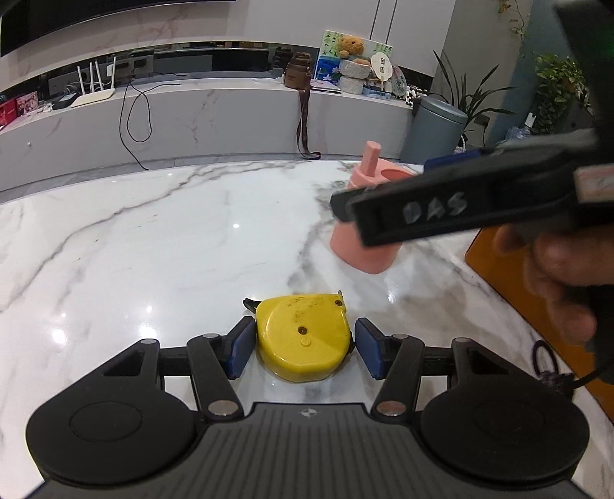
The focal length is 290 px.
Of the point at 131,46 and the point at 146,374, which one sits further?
the point at 131,46

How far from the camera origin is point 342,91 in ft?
3.836

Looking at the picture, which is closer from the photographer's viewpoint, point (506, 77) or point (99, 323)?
point (99, 323)

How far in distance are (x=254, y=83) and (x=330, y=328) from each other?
1.230 m

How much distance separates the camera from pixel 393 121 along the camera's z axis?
1255 mm

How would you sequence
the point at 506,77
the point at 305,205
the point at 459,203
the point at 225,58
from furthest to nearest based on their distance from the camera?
the point at 506,77 → the point at 225,58 → the point at 305,205 → the point at 459,203

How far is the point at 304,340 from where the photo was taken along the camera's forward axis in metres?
0.135

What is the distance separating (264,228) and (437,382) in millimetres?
176

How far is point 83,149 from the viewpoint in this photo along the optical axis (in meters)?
0.872

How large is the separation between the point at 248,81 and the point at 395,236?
4.144 ft

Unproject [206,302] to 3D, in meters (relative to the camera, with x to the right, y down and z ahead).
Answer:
(-0.065, 0.029, 0.175)

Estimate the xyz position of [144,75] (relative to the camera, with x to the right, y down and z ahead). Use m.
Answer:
(-0.734, -0.815, 0.943)

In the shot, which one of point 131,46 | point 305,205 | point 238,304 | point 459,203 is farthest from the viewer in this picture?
point 131,46

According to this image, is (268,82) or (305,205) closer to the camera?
(305,205)

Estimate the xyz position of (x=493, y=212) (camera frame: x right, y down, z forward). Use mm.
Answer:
(59, -14, 77)

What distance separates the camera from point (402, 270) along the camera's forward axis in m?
0.227

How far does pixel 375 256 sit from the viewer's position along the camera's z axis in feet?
0.682

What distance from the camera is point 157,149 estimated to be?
1.022 metres

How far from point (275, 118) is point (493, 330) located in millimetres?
1146

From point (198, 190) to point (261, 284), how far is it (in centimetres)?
13.1

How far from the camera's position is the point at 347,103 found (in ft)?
3.723

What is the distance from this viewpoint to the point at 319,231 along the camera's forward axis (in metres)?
0.244

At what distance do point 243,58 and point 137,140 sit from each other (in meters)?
0.633
